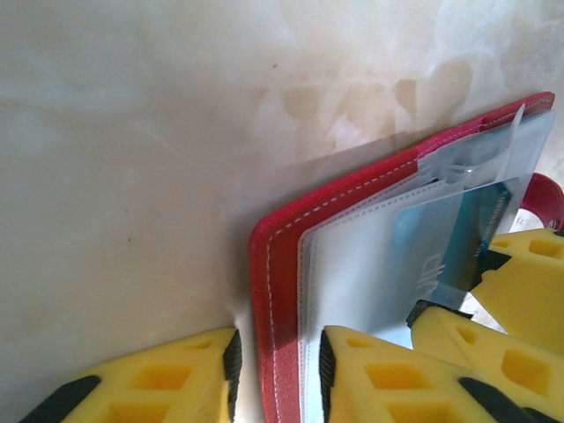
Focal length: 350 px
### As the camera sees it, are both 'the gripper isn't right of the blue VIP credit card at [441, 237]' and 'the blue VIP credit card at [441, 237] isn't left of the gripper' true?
yes

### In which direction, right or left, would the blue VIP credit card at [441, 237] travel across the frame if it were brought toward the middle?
left

